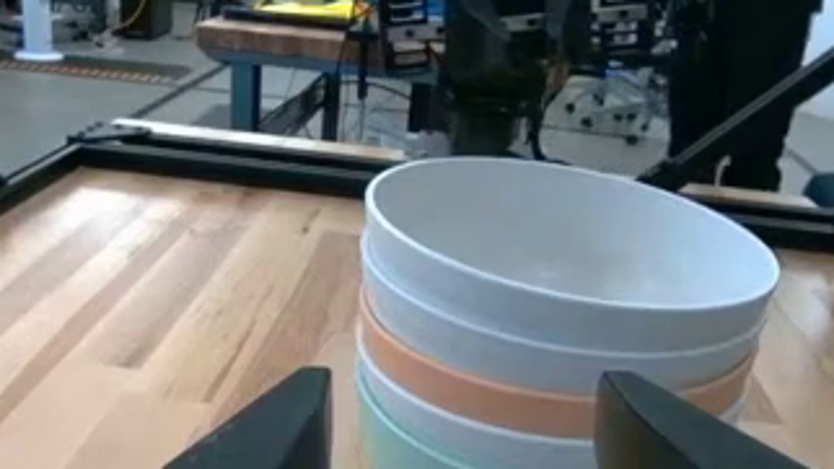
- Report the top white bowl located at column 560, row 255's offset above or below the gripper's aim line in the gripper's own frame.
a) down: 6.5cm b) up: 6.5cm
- a)
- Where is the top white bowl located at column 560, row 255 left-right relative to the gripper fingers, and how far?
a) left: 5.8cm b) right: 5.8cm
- b)
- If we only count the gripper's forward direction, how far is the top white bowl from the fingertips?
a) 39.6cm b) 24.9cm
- b)
